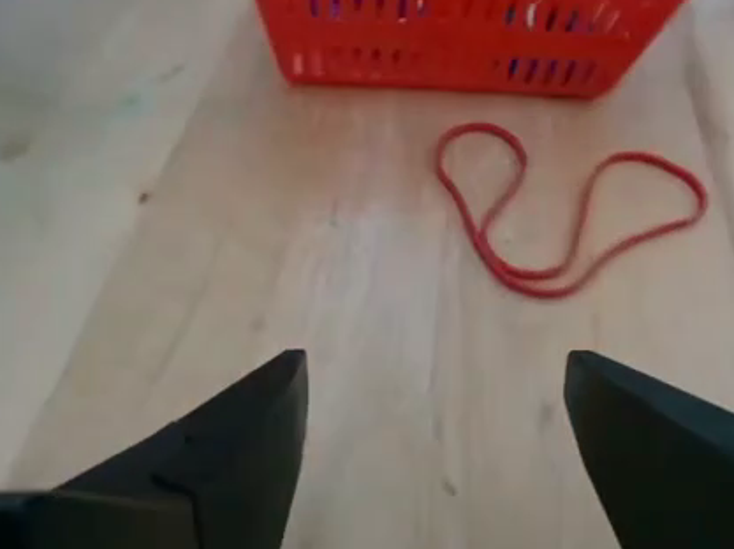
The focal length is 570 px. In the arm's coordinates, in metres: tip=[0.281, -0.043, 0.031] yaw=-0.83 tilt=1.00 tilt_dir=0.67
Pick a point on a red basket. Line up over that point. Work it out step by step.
Red basket: at (458, 18)
Where the gripper would land: (410, 442)
Error right in the image ≈ 0.013 m
Error up in the image ≈ 0.127 m
Image right, in the arm's axes = (cos(yaw), sin(yaw)) = (cos(-0.83), sin(-0.83)) = (0.675, -0.738)
Image up, in the arm's axes = (-sin(yaw), cos(yaw)) = (0.738, 0.675)
Move = error right × image right + error up × image up = 0.013 × (0.675, -0.738) + 0.127 × (0.738, 0.675) = (0.103, 0.076) m
Target = tip + move = (0.281, -0.043) + (0.103, 0.076) = (0.384, 0.033) m
Length of the move = √(0.103² + 0.076²) = 0.128 m
Lined up already (within 0.02 m)? 0.128 ≥ 0.02, so no
